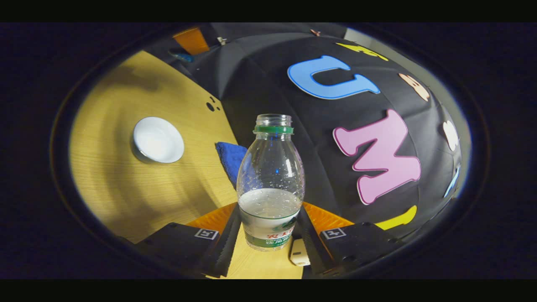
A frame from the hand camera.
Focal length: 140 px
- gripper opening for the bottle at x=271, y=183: 5.8 cm
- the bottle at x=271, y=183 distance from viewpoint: 10.5 cm
